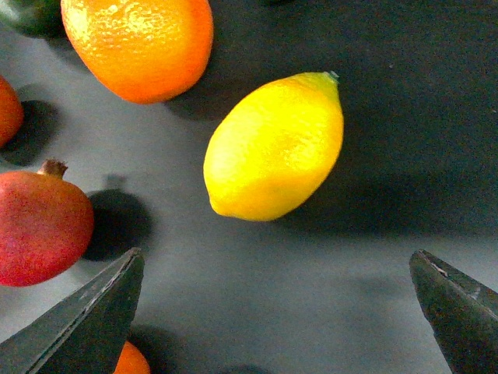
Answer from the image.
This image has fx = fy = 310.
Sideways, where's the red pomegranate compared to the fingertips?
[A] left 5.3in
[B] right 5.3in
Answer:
[A]
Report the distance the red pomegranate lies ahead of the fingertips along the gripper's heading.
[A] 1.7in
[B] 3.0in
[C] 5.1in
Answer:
[B]
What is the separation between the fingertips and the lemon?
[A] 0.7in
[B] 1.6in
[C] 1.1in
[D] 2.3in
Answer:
[D]
